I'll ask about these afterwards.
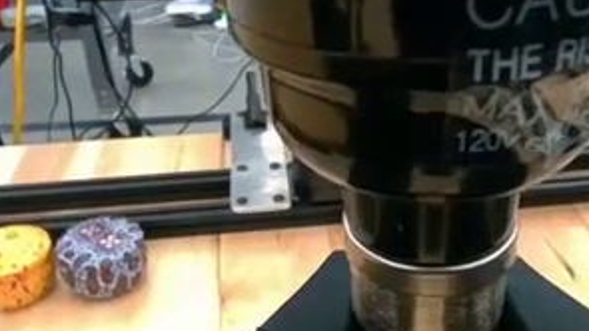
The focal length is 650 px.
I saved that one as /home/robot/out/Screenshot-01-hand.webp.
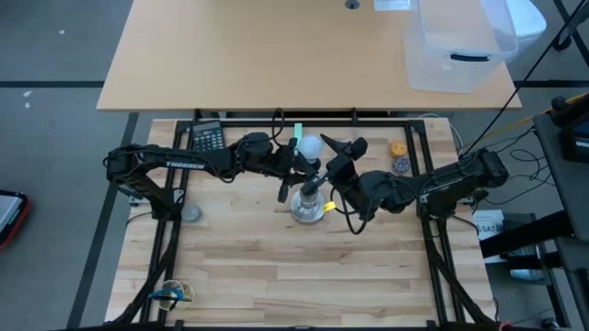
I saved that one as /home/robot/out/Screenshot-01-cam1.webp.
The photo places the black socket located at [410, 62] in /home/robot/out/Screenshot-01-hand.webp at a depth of 5.7 cm.
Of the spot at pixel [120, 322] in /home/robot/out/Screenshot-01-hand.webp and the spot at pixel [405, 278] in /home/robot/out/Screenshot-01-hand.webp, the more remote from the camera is the spot at pixel [120, 322] in /home/robot/out/Screenshot-01-hand.webp.
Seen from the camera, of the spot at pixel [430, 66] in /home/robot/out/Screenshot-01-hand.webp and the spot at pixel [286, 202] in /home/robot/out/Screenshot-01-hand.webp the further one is the spot at pixel [286, 202] in /home/robot/out/Screenshot-01-hand.webp.
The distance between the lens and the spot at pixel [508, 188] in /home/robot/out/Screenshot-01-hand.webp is 6.4 cm.
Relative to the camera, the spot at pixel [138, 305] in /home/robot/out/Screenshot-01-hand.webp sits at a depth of 38.7 cm.
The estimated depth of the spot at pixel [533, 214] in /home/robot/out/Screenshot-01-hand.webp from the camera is 44.0 cm.
